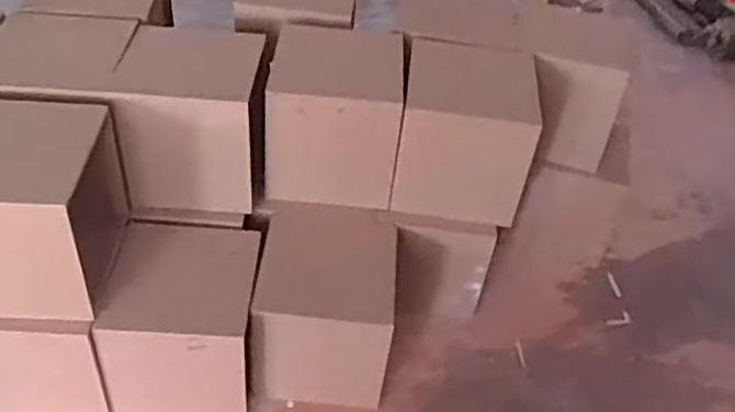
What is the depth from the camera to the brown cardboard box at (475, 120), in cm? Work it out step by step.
Edge pixels: (481, 47), (457, 219)
Physical size across the line of sight ~ 15.4 cm
Size in the image = sqrt((481 - 457)**2 + (219 - 47)**2) = 174 px
Focal length ~ 740 px
Distance = focal length * physical size / size in the image = 740 * 15.4 / 174 = 65.5 cm
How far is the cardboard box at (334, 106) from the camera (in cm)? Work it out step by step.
Edge pixels: (332, 28), (332, 204)
Physical size across the line of sight ~ 15.4 cm
Size in the image = 204 - 28 = 176 px
Distance = focal length * physical size / size in the image = 740 * 15.4 / 176 = 64.8 cm
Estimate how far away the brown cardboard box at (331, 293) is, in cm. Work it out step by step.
Edge pixels: (322, 205), (322, 403)
Physical size across the line of sight ~ 16.7 cm
Size in the image = 403 - 205 = 198 px
Distance = focal length * physical size / size in the image = 740 * 16.7 / 198 = 62.4 cm
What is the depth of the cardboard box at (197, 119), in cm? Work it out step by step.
Edge pixels: (187, 30), (187, 208)
Physical size across the line of sight ~ 15.0 cm
Size in the image = 208 - 30 = 178 px
Distance = focal length * physical size / size in the image = 740 * 15.0 / 178 = 62.4 cm
